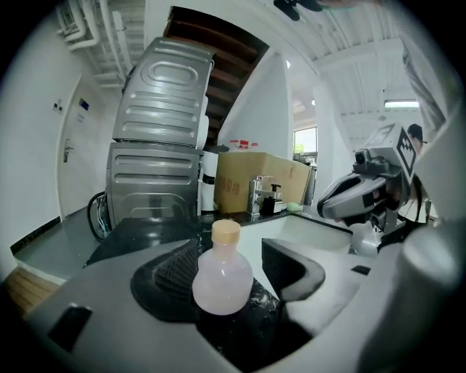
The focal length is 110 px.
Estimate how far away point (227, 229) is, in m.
0.12
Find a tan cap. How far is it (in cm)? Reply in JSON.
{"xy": [226, 232], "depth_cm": 11.3}
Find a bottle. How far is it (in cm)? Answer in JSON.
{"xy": [221, 280], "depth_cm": 11.0}
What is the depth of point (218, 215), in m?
0.42
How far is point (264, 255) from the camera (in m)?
0.10
